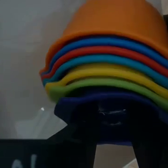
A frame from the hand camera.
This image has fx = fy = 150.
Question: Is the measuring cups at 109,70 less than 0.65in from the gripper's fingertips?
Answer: no

